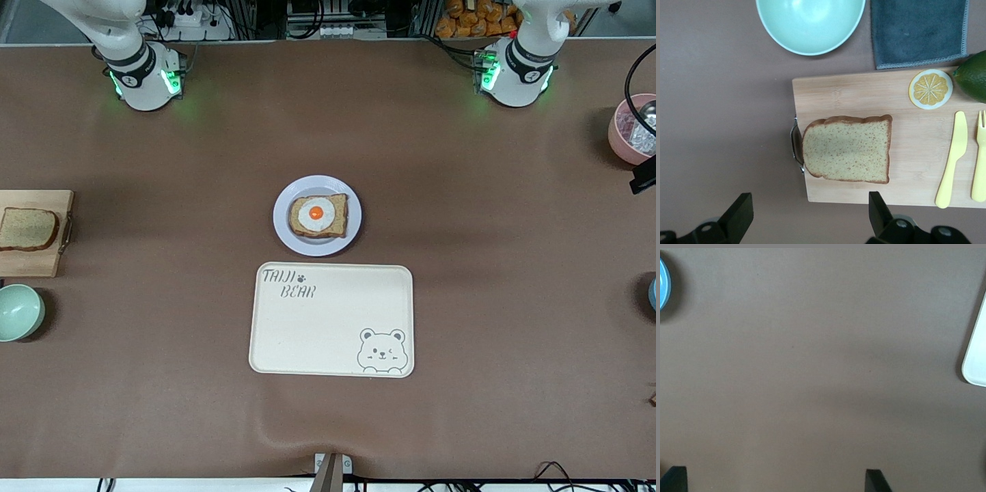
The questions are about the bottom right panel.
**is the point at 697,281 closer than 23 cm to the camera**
No.

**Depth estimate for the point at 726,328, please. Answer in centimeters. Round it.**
I'd estimate 56 cm.

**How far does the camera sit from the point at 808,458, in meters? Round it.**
About 0.63 m.

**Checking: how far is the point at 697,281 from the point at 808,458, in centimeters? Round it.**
It's about 41 cm.

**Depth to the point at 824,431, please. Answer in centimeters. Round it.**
Looks like 62 cm.

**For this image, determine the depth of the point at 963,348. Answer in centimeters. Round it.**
About 60 cm from the camera.

